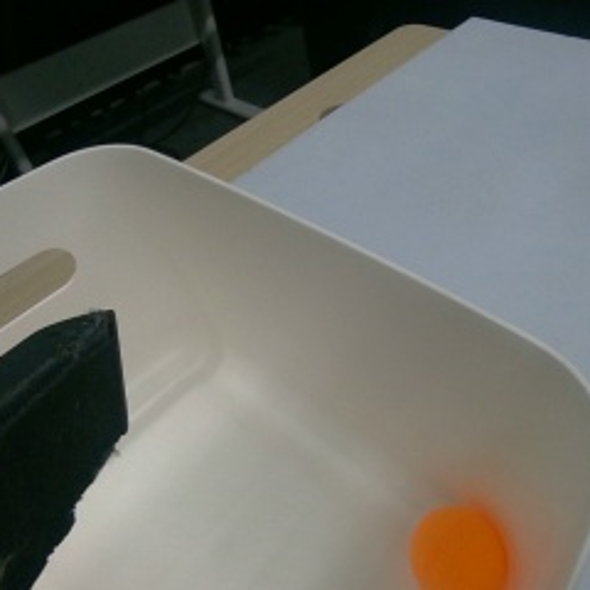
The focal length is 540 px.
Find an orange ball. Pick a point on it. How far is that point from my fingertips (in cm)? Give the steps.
Where the fingertips would meet: at (382, 330), depth ~ 11.4 cm
Orange ball: at (460, 546), depth ~ 23.5 cm
Ahead = object depth - fingertip depth = 23.5 - 11.4 = 12.1 cm
Right of the fingertips ~ 4.5 cm
Down from the fingertips ~ 10.4 cm
Straight-line distance = sqrt(ahead**2 + right**2 + down**2) = sqrt(12.1**2 + 4.5**2 + 10.4**2) = 16.6 cm
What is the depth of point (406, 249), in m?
0.42
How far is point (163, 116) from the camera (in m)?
2.05
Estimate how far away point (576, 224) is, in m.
0.41
